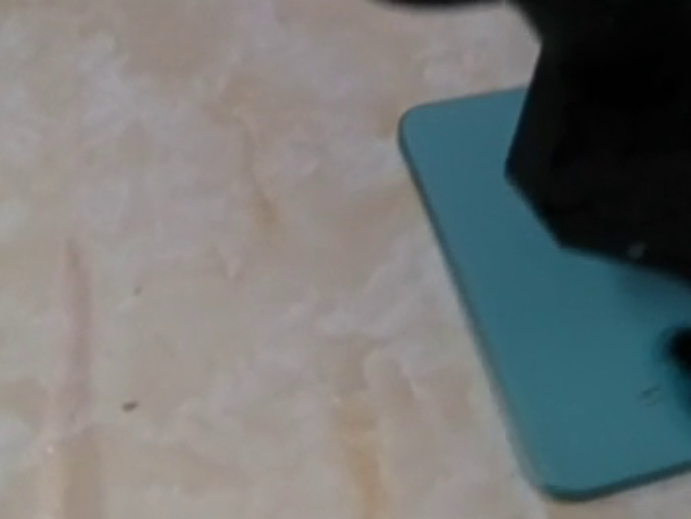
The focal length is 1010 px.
Work out how much farther the spot at pixel (419, 259) lies from the camera than the spot at pixel (198, 484) does.
My estimate is 1.8 in.
between the spot at pixel (557, 399) and the spot at pixel (97, 64) which is further from camera
It would be the spot at pixel (97, 64).
Is the spot at pixel (289, 332) farther from the camera than the spot at pixel (510, 81), or is it the other way around?
Looks like the spot at pixel (510, 81).
